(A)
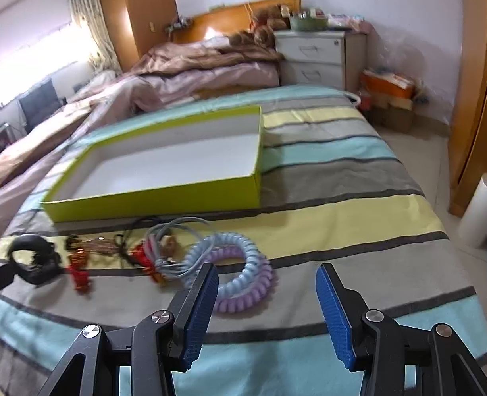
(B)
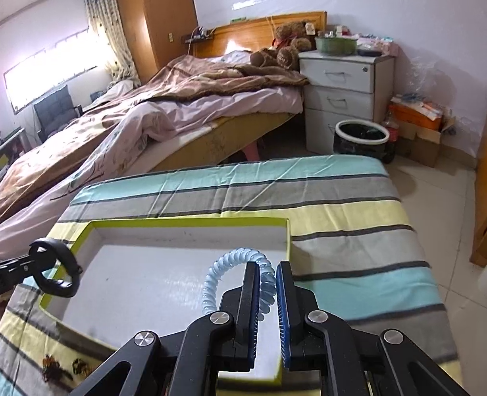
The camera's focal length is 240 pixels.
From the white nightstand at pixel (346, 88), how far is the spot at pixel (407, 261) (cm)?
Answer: around 102.7 centimetres
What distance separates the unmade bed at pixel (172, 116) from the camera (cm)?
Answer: around 87.2 centimetres
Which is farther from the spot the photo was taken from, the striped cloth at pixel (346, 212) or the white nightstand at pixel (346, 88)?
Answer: the white nightstand
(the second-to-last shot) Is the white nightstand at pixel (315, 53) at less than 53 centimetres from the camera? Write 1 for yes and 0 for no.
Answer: 0
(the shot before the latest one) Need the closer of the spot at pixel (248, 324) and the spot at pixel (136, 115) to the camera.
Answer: the spot at pixel (248, 324)
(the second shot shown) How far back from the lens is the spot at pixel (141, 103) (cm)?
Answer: around 83.2 centimetres
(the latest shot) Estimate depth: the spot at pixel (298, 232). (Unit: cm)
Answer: around 25.7 centimetres
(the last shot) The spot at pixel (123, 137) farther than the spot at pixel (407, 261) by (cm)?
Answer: around 50.7 centimetres
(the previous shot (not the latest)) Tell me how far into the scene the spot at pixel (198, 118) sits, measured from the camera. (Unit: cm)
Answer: around 30.8 centimetres
